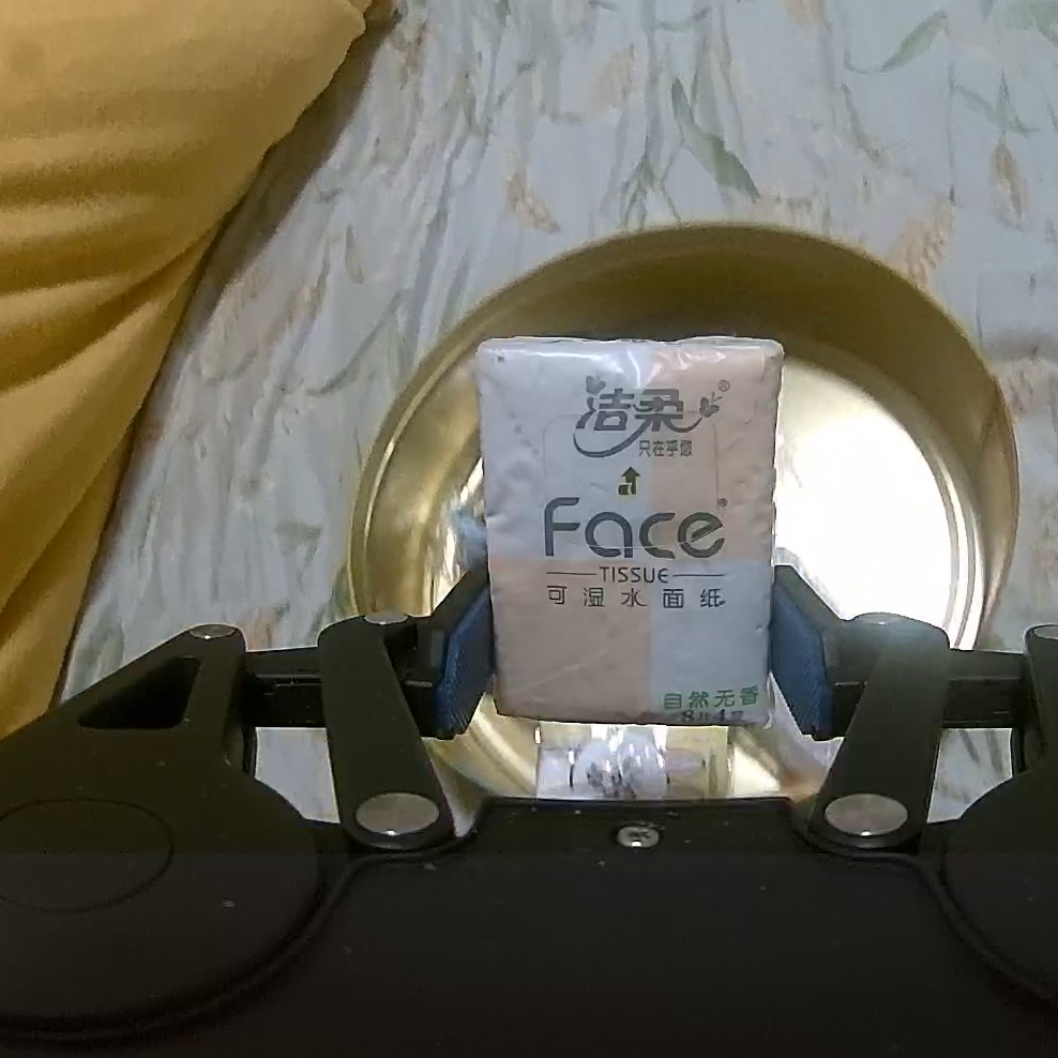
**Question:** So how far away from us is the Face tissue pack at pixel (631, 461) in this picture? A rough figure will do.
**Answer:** 12 centimeters

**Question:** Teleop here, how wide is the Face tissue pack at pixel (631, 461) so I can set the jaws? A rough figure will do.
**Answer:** 5 centimeters

